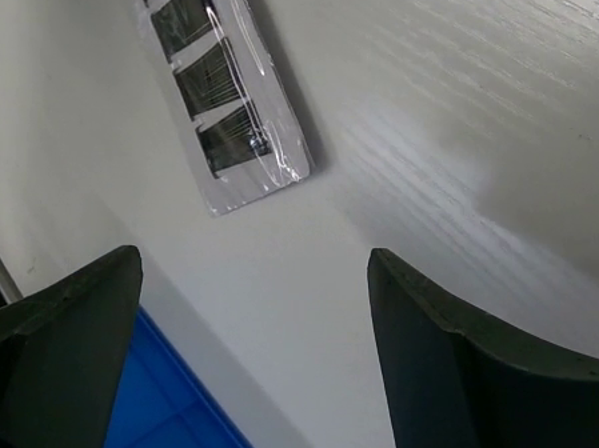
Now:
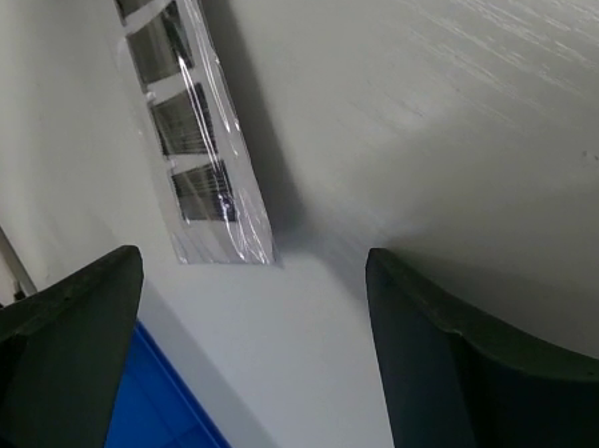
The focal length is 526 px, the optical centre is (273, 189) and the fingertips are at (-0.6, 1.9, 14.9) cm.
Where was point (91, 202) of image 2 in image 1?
[94, 186]
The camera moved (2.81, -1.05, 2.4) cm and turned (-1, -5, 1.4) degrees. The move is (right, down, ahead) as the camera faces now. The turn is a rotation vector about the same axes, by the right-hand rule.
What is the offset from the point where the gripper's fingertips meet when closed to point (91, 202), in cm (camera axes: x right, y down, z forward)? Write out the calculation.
Match in image 1: (94, 186)
Lens distortion: small
Corrected for the turn = (94, 186) rotated by (1, 5, -1.4) degrees = (144, 181)
Parallax in x = 144 - 91 = 53 px
Pixels from centre = 144 - 273 = -129 px
Depth = (focal length * move right - pixels from centre * move ahead) / parallax = (526 * 2.81 - (-129) * 2.4) / 53 = (1478.06 - (-309.6)) / 53 = 1787.66 / 53 = 33.7 cm
Right of the camera = (x - centre x) * depth / focal length = (91 - 273) * 33.7 / 526 = -11.7 cm
Down from the camera = (y - centre y) * depth / focal length = (202 - 189) * 33.7 / 526 = 0.8 cm
Offset = (right, down, depth) - fingertips = (-11.7, 0.8, 33.7) - (-0.6, 1.9, 14.9) = (-11.1, -1.1, 18.8) cm
Between the fingers? no
